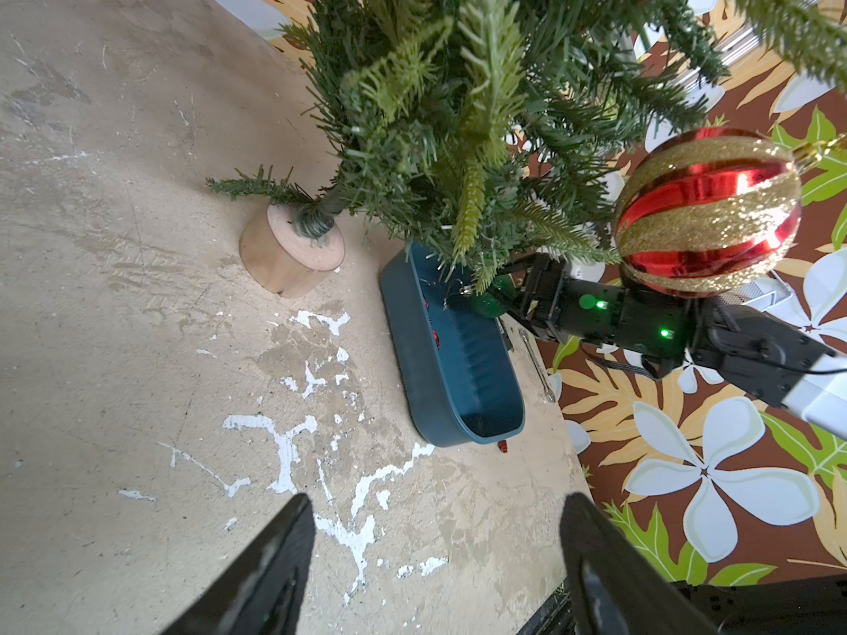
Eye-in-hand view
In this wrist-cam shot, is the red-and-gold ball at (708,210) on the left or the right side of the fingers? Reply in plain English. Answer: The side of the gripper that the red-and-gold ball at (708,210) is on is the right.
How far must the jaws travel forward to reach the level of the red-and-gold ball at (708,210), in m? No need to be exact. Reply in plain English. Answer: The approach-axis offset between the TCP and the red-and-gold ball at (708,210) is 0.09 meters.
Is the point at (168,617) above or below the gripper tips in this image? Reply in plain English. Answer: In the image, the point at (168,617) is below the gripper tips.
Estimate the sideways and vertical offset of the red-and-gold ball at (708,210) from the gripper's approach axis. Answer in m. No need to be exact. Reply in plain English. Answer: To line the gripper up with the red-and-gold ball at (708,210) in its own frame, it should move 0.12 meters to the right and 0.06 meters up.
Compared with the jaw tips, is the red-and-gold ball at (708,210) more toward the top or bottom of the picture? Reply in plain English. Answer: The red-and-gold ball at (708,210) is closer to the top edge than the jaw tips.
